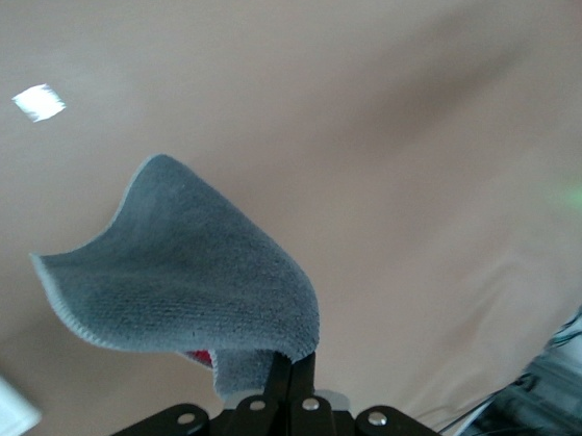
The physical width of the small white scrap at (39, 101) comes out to 4 cm.
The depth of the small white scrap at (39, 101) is 44 cm.
